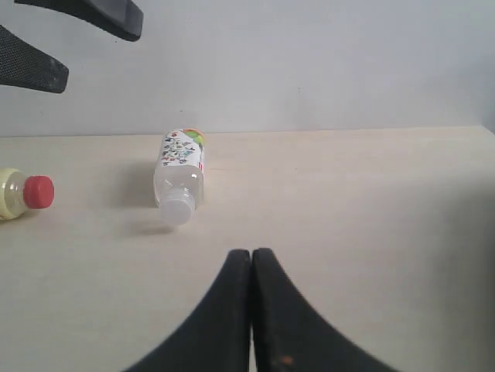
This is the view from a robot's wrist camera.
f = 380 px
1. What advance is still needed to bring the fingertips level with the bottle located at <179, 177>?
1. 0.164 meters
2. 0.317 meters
2
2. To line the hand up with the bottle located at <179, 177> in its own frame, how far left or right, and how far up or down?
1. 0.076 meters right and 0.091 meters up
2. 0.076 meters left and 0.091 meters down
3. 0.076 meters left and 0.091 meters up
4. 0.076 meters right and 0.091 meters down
2
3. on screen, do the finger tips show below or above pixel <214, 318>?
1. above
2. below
1
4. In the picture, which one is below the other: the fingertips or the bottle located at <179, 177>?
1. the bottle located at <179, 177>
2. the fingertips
2
